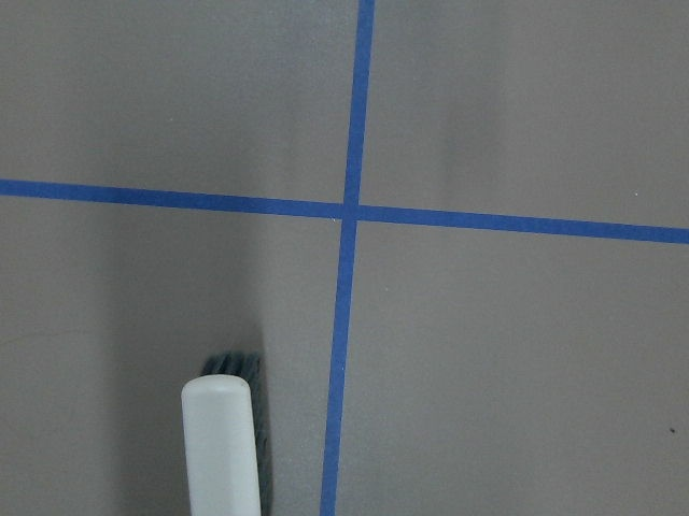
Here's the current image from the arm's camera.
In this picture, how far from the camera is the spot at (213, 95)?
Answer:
Its depth is about 31.5 cm.
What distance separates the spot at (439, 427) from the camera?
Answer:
33.7 cm, roughly.
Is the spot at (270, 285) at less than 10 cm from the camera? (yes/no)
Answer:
No.
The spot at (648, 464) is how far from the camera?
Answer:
34.5 cm, roughly.
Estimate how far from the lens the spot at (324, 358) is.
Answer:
I'd say 33.0 cm.
